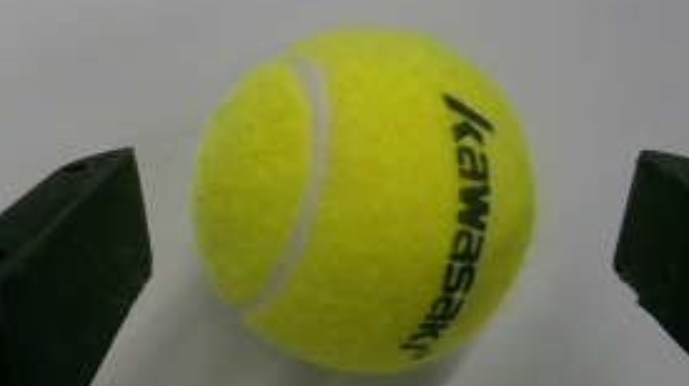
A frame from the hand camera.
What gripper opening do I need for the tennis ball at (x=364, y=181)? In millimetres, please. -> 57
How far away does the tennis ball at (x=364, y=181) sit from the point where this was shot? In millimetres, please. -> 78
